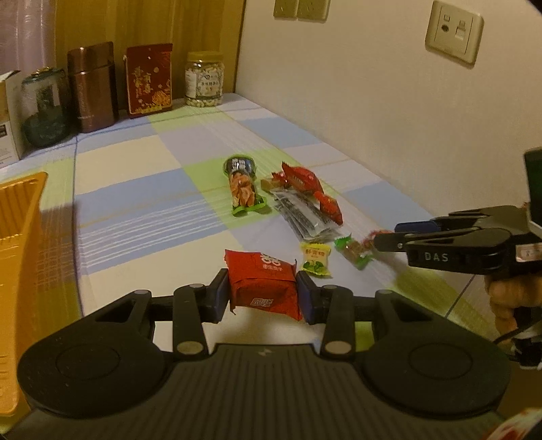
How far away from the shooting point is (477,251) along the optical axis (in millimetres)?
125

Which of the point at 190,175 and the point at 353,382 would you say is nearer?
the point at 353,382

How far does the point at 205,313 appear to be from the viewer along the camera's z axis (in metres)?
0.099

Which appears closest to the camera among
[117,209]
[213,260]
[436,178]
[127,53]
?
[213,260]

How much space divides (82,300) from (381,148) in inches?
18.62

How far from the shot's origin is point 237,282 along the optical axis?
13.5cm

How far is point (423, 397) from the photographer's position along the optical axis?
3.6 cm

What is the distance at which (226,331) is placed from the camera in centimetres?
18.5

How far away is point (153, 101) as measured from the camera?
0.495m

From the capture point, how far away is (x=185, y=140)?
1.400 feet

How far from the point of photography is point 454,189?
0.999 ft

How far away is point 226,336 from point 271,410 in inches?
6.12

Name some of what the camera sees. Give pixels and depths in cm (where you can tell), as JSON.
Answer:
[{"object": "orange basket", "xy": [20, 217]}, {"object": "yellow candy", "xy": [316, 259], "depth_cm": 24.4}, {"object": "red snack packet", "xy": [263, 283], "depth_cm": 13.4}, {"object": "jar", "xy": [205, 80], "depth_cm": 53.0}, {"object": "green tube pack", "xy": [242, 188], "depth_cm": 30.2}, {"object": "red box", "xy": [149, 80], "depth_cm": 45.8}]

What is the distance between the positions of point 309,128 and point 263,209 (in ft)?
0.976

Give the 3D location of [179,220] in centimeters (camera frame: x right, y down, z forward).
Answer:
(-9.4, 0.7, 27.3)

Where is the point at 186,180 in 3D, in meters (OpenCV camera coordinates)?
(-0.105, -0.046, 0.334)

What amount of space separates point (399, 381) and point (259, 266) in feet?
0.353

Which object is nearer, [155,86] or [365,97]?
[365,97]
